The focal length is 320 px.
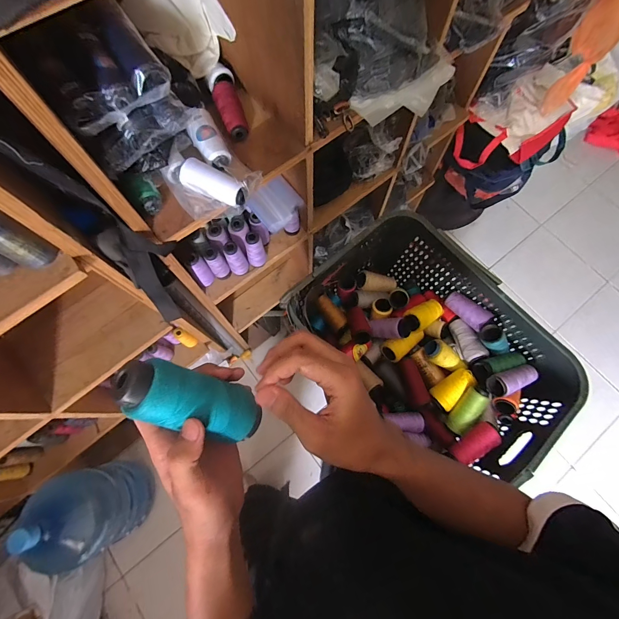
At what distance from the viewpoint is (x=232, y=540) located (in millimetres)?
268

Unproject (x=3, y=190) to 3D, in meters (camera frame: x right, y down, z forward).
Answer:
(-0.349, -0.136, 0.363)

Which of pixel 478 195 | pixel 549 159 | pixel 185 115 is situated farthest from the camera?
pixel 478 195

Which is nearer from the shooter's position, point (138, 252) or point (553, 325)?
point (138, 252)

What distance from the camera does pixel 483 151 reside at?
1048 mm

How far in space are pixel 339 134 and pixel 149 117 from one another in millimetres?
337

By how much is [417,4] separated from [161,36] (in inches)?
17.28

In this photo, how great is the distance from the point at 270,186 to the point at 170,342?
1.951 ft

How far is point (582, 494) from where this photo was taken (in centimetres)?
122.5

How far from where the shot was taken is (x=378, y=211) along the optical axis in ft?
3.612

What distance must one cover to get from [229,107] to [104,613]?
5.274 feet

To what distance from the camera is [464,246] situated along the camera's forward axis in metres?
1.549

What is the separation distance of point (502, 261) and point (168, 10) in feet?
5.152

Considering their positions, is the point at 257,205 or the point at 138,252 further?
the point at 257,205

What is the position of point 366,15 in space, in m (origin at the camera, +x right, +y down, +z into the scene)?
(0.098, -0.506, 0.550)

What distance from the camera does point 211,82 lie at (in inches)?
23.62

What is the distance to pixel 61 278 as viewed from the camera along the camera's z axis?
47.5cm

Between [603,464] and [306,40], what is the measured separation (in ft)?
5.664

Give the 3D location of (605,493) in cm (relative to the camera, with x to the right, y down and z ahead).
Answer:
(113.3, 70.4, 122.1)

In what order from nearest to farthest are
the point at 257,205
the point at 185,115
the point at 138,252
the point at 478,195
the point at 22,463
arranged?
the point at 185,115 < the point at 138,252 < the point at 257,205 < the point at 22,463 < the point at 478,195

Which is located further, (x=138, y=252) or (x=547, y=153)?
(x=547, y=153)

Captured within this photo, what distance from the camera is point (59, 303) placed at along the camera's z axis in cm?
82.6

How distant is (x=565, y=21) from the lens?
0.803 metres
